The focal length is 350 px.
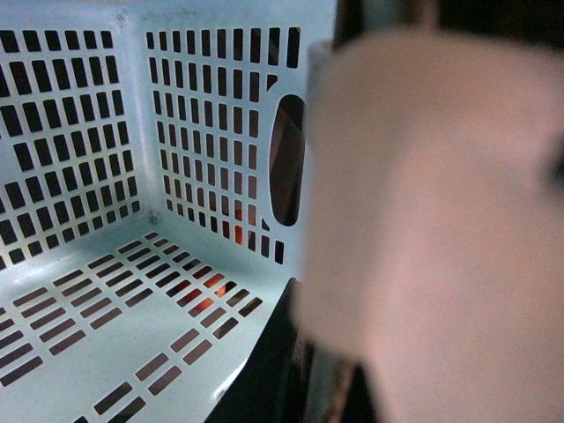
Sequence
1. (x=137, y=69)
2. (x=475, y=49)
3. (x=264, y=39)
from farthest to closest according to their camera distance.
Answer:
(x=137, y=69) → (x=264, y=39) → (x=475, y=49)

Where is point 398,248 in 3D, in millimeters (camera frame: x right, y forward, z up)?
(29, 88, -8)

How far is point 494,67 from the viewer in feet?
0.257

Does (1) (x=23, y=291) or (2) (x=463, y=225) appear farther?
(1) (x=23, y=291)

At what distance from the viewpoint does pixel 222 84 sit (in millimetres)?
269

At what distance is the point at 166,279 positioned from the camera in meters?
0.320

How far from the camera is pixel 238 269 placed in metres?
0.331

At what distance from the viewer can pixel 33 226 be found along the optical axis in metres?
0.296

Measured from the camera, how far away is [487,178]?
0.275 ft

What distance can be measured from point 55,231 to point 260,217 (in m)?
0.185

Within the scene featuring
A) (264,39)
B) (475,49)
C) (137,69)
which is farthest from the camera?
(137,69)

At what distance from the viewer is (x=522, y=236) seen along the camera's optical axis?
86mm

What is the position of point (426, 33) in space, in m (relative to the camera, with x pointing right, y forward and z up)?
(0.032, 0.078, 0.041)

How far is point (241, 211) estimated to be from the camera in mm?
313

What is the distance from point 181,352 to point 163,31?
0.251 m

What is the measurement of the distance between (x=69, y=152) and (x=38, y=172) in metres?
0.028

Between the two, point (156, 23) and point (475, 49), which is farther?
point (156, 23)

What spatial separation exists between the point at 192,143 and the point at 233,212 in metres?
0.072

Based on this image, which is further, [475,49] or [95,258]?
[95,258]

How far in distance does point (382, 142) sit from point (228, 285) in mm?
263

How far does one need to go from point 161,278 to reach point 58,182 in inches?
4.73

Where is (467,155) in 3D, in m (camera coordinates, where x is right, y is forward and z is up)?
(0.044, 0.083, 0.014)

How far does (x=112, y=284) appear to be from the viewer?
1.012 ft
